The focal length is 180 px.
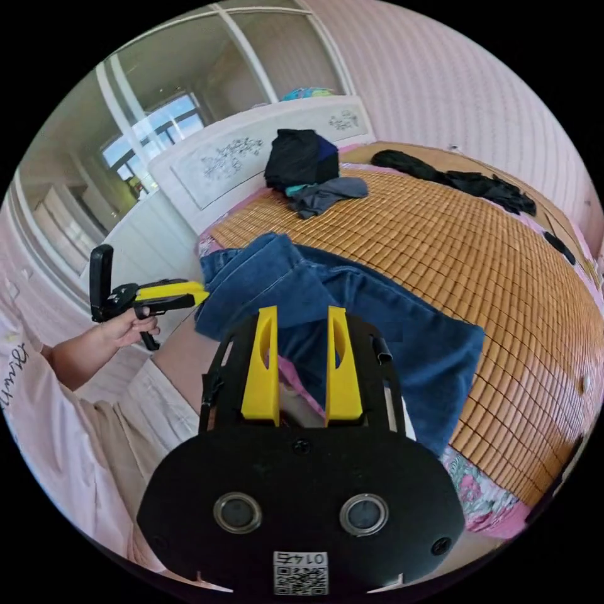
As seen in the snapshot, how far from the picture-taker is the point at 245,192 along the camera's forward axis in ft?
2.947

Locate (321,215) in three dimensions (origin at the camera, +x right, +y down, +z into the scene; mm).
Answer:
(63, -312, 551)

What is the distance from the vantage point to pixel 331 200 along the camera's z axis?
55.1 centimetres

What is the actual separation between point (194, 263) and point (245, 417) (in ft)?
4.313

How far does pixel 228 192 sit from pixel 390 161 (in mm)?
917

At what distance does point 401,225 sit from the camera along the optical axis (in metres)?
0.419

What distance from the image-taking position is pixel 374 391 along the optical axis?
2.56 inches

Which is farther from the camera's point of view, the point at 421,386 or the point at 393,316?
the point at 393,316

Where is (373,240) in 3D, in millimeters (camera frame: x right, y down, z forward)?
(181, -172, 415)

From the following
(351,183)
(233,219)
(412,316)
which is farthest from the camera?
(233,219)

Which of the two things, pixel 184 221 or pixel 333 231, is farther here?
pixel 184 221

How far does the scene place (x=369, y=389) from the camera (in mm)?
66

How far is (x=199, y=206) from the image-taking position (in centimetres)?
79.6

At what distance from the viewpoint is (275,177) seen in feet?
1.844

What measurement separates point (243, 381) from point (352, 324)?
6.5 cm

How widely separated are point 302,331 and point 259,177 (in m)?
1.062

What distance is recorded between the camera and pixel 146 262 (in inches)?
33.75

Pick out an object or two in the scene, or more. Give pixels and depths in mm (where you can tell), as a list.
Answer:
- bamboo mat (440, 239): 354 mm
- bed (503, 503)
